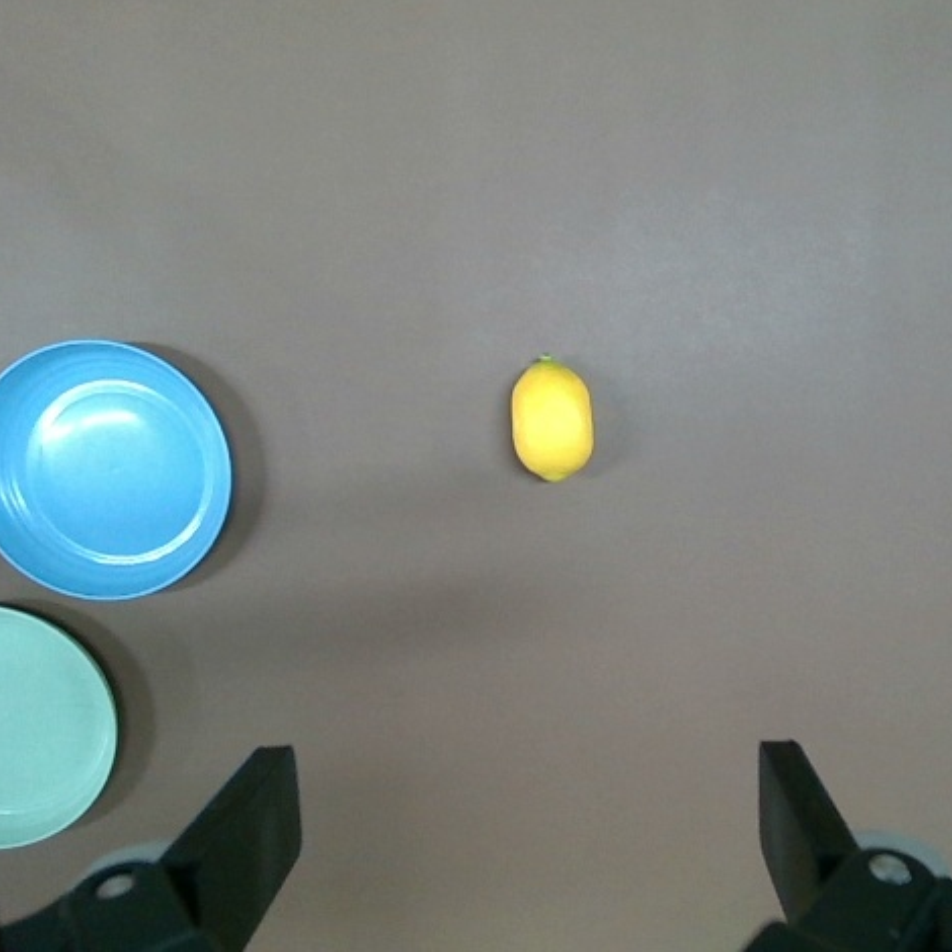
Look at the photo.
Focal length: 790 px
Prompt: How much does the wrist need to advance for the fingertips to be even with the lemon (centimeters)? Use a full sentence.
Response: The remaining forward travel before the fingers are even with the lemon is 40.2 cm.

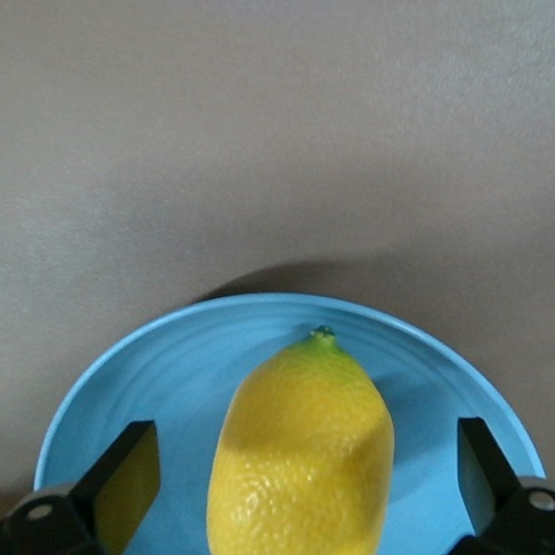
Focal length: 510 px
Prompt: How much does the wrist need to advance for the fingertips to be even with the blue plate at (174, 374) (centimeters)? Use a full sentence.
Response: The remaining forward travel before the fingers are even with the blue plate is 4.3 cm.

